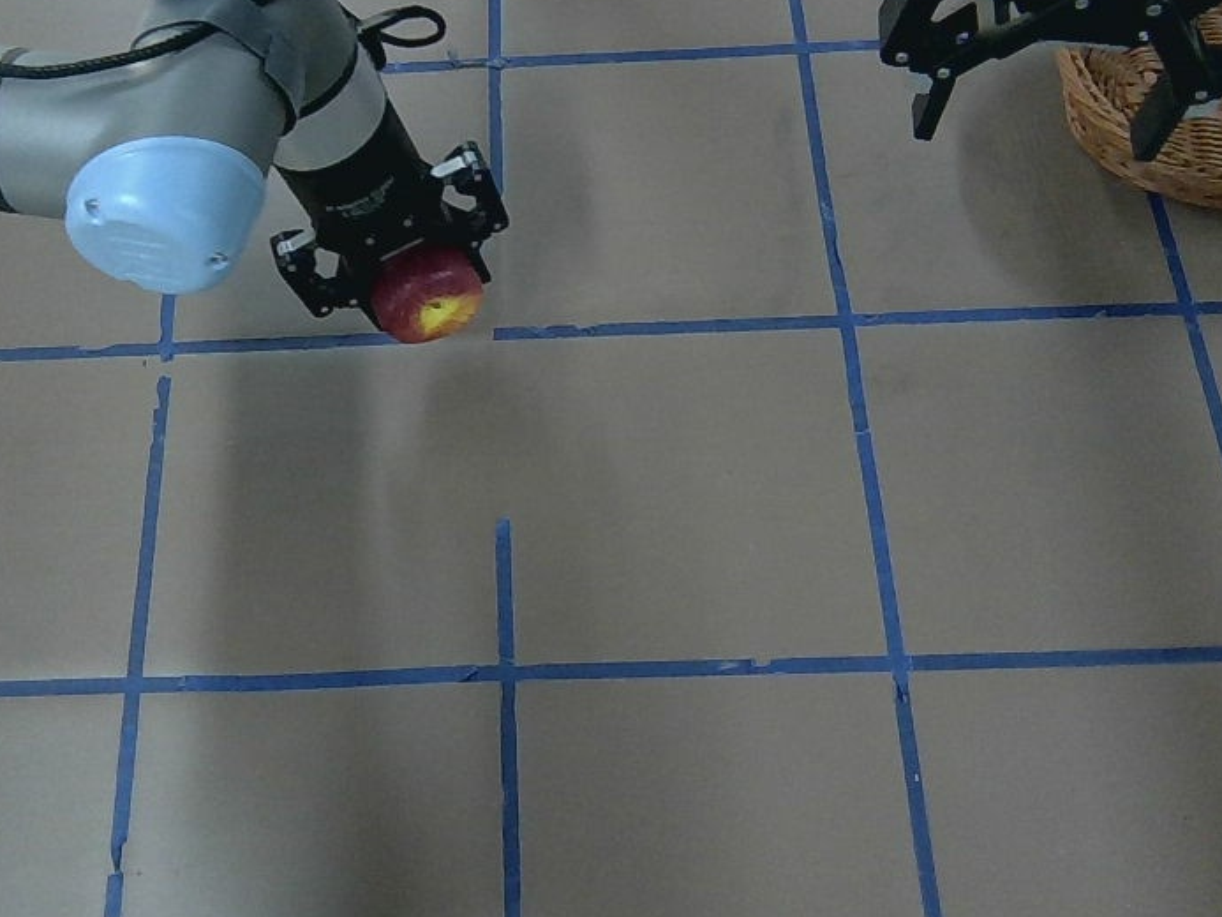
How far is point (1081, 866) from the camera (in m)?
0.72
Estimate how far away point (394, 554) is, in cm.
82.5
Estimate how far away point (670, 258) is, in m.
0.90
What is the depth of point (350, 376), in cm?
87.3
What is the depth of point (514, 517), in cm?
82.8
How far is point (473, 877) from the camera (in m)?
0.74
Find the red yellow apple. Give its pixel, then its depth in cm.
(427, 293), 77.3 cm
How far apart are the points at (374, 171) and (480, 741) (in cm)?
35.9
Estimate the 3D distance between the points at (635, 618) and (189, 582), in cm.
29.7
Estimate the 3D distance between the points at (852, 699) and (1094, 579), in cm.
18.1
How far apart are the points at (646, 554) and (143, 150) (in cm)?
44.7
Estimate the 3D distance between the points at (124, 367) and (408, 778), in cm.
35.6
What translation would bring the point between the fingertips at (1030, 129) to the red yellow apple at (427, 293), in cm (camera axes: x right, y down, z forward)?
-27.1, 6.0, 23.7
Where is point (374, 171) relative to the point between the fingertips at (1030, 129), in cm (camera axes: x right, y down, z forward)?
-29.6, -0.2, 14.0
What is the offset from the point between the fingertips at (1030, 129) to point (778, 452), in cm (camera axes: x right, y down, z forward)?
-3.5, 16.4, 30.1
